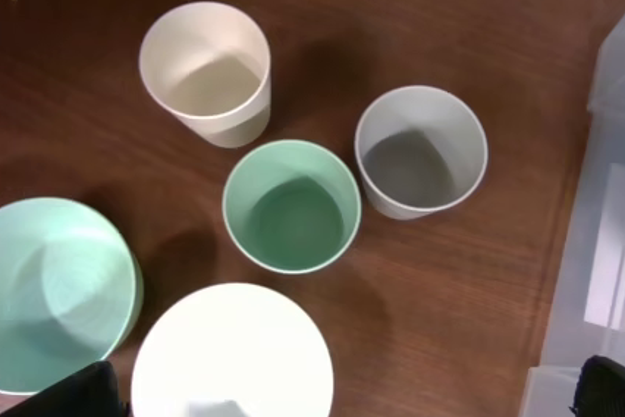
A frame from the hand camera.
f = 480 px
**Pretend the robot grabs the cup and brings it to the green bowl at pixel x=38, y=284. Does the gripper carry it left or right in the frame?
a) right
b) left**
b)

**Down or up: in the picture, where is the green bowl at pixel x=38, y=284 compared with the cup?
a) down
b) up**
a)

